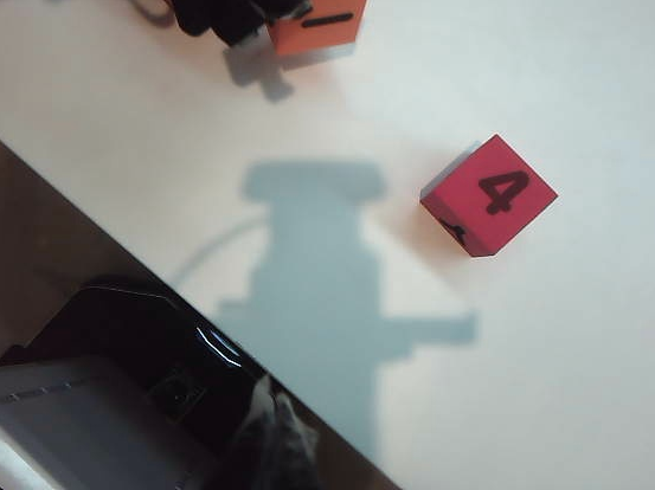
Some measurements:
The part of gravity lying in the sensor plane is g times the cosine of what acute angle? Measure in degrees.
88
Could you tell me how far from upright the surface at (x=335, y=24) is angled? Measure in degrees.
10
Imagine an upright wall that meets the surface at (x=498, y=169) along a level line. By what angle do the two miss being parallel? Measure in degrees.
89
